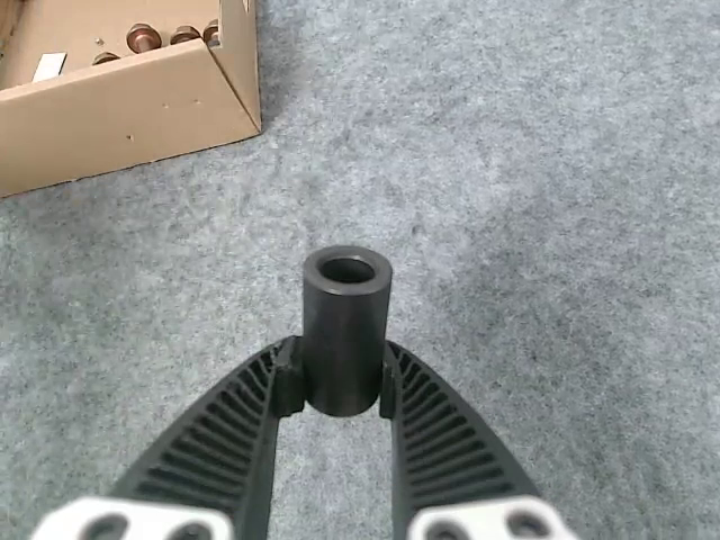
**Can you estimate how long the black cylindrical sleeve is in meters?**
0.04 m

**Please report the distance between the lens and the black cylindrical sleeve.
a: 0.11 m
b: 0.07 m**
a: 0.11 m

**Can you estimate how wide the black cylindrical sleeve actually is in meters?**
0.02 m

